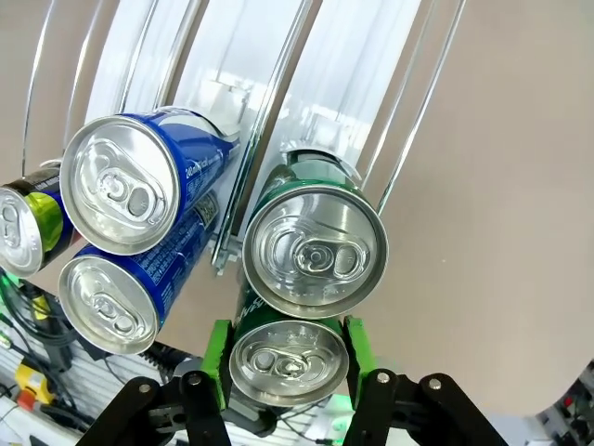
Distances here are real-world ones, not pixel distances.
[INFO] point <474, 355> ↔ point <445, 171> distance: 215 mm
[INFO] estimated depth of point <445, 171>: 247 mm
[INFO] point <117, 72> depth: 209 mm
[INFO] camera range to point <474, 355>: 322 mm
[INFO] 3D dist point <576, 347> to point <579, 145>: 290 mm
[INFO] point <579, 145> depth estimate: 234 mm
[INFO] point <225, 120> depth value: 224 mm
